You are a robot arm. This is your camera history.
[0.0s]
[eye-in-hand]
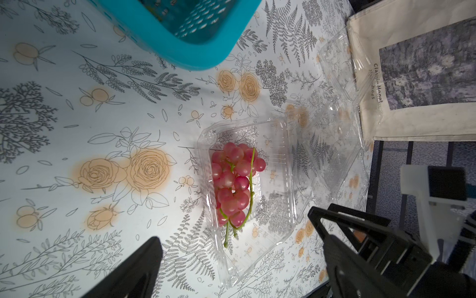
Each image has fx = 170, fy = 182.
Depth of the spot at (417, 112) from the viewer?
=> About 0.439m
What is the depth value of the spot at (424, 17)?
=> About 0.346m
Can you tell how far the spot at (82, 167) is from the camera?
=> About 0.148m
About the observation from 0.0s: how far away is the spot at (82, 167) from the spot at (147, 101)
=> About 0.080m
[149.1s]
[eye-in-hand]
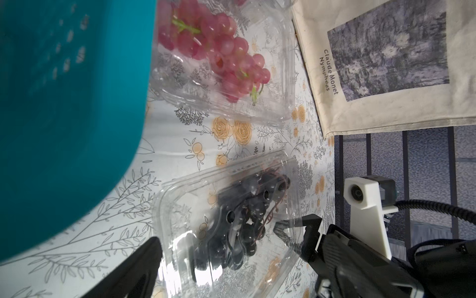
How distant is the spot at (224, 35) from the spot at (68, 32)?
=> About 0.134m
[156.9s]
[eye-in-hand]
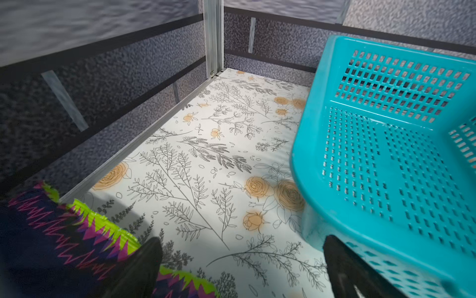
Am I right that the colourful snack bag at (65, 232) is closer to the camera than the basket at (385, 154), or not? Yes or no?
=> Yes
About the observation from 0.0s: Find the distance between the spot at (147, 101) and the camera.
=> About 0.175m
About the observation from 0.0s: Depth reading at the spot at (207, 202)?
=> About 0.225m
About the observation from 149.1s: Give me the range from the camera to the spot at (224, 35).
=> About 0.170m
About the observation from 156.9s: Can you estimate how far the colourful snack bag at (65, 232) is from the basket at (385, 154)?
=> About 0.366m
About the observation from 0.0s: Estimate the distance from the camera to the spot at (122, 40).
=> About 0.159m
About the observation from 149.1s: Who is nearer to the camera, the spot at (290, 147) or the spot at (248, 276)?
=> The spot at (248, 276)
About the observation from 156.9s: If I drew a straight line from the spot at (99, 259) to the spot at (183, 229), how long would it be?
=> About 0.062m
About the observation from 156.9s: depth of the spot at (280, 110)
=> About 0.312m
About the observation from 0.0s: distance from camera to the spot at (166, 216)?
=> About 0.194m
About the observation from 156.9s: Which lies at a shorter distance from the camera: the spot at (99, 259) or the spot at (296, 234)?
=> The spot at (99, 259)
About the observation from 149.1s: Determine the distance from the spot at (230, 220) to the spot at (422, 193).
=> About 0.627m
